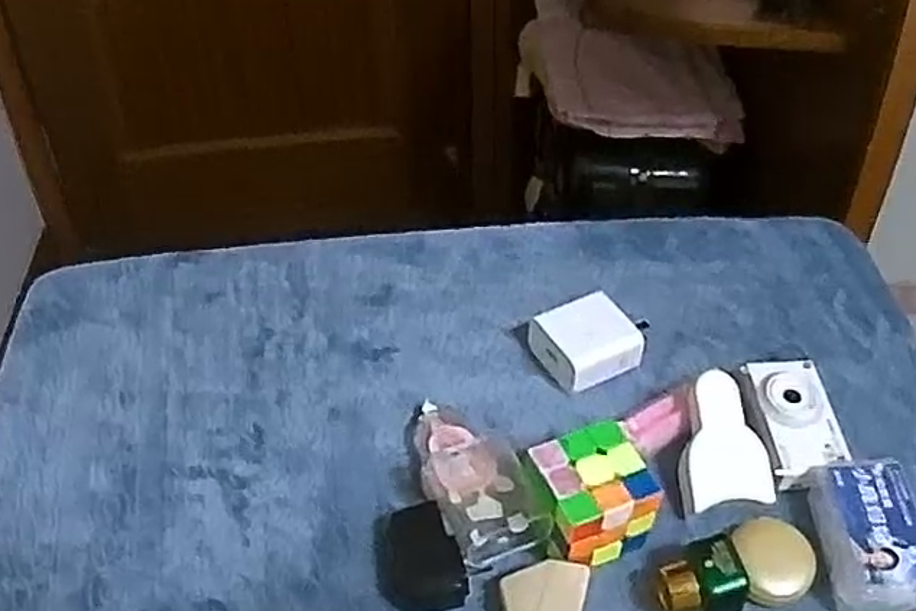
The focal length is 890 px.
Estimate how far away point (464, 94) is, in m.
1.48
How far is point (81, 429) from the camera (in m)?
0.56
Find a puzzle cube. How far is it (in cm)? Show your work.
Position in the image: (600, 487)
Edge pixels: (580, 428), (615, 559)
Size in the image = √((615 - 580)² + (559 - 428)²) = 136 px
Actual size ≈ 7.3 cm
Distance = focal length × actual size / size in the image = 890 × 7.3 / 136 = 47.8 cm
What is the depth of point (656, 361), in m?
0.56
